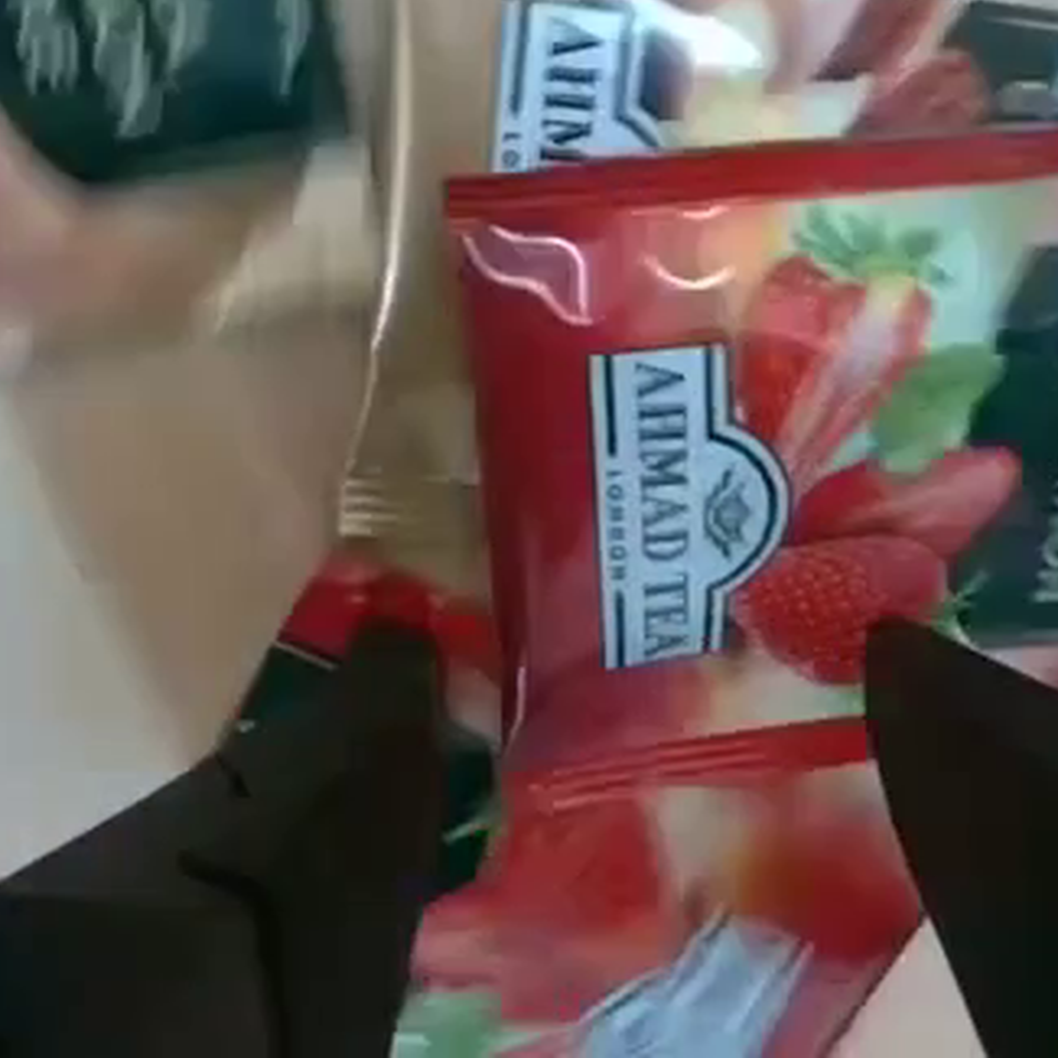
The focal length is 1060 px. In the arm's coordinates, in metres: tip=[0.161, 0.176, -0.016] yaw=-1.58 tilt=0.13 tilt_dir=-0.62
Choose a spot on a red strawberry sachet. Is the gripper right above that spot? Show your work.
Red strawberry sachet: at (815, 473)
Where the gripper would land: (659, 658)
Error right in the picture ≈ 0.012 m
Error up in the picture ≈ 0.021 m
Picture right, in the arm's axes = (cos(yaw), sin(yaw)) = (cos(-1.58), sin(-1.58)) = (-0.009, -1.000)
Picture up, in the arm's axes = (-sin(yaw), cos(yaw)) = (1.000, -0.009)
Move = error right × picture right + error up × picture up = 0.012 × (-0.009, -1.000) + 0.021 × (1.000, -0.009) = (0.021, -0.012) m
Target = tip + move = (0.161, 0.176) + (0.021, -0.012) = (0.182, 0.164) m
Length of the move = √(0.021² + (-0.012)²) = 0.024 m
Lined up (within 0.02 m)? 0.024 ≥ 0.02, so no
